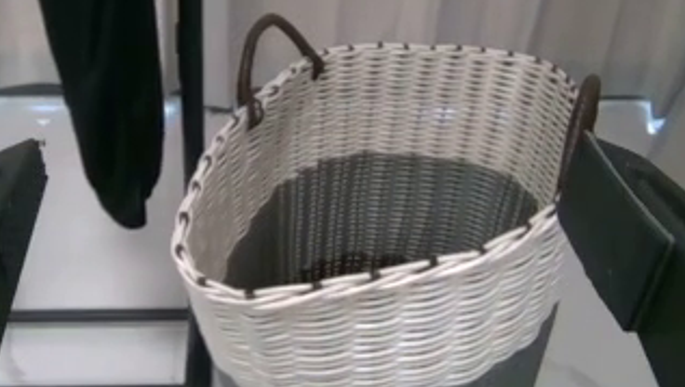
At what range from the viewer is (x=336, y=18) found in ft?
5.003

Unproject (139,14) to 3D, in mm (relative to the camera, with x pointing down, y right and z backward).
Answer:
(-162, -183, -608)

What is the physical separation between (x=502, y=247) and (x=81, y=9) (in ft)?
1.312

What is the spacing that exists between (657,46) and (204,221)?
53.54 inches

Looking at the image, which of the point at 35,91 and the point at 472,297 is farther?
the point at 35,91

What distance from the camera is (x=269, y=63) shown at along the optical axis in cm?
155.1

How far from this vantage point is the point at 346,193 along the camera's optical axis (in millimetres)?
901

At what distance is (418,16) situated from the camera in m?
1.534

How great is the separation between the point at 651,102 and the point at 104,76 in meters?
1.417

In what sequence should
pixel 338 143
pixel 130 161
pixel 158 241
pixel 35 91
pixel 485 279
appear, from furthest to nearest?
pixel 35 91, pixel 158 241, pixel 338 143, pixel 130 161, pixel 485 279

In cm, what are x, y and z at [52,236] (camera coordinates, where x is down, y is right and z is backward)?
(7.4, -49.4, -114.2)

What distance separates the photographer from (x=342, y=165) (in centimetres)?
88.0

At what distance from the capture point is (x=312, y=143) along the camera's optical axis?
2.723 ft

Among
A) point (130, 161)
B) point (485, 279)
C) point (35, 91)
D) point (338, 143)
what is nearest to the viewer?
point (485, 279)

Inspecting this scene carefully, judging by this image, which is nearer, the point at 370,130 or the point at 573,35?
the point at 370,130

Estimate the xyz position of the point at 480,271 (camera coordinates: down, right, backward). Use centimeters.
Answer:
(5.5, 9.6, -51.5)

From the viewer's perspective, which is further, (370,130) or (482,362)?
(370,130)

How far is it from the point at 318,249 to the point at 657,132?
1.023 metres

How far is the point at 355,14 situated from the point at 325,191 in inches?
29.62

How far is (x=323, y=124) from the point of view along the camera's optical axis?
32.68 inches

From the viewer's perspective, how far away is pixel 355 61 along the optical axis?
81.1 centimetres

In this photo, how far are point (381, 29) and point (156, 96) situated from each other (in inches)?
37.94

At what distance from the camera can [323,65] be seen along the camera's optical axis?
2.566ft
